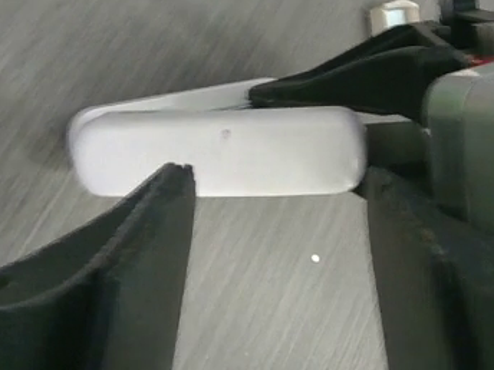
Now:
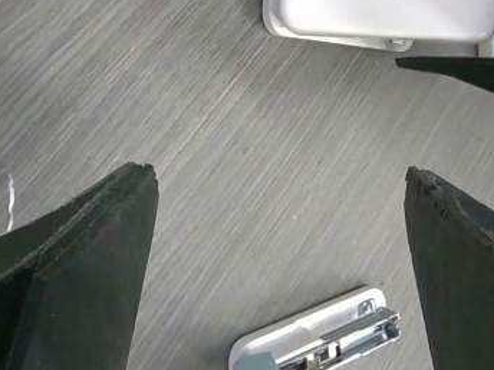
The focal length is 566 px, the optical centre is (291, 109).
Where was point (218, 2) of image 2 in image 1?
[7, 116]
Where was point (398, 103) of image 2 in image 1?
hidden
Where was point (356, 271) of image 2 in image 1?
out of view
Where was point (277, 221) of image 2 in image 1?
hidden
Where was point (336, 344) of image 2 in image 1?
out of view
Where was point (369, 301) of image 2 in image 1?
out of view
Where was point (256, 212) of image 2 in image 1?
hidden
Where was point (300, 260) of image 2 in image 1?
out of view
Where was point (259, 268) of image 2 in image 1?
out of view
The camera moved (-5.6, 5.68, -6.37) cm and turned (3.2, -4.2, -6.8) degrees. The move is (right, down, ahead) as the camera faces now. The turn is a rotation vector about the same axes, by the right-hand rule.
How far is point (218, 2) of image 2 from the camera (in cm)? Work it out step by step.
Same point in image 1: (7, 116)
Lens distortion: small
Without the rotation = (7, 116) rotated by (-3.2, 4.2, 6.8) degrees = (56, 117)
Disparity in x = 56 - 218 = -162 px
Pixels from centre = 56 - 291 = -235 px
Depth = (focal length × move right - pixels from centre × move ahead) / disparity = (566 × (-5.6) - (-235) × (-6.37)) / (-162) = (-3169.6 - 1496.95) / (-162) = -4666.55 / (-162) = 28.8 cm
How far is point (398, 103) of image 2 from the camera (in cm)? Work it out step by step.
Same point in image 1: hidden, so can't triangulate
Estimated depth ≈ 35.8 cm
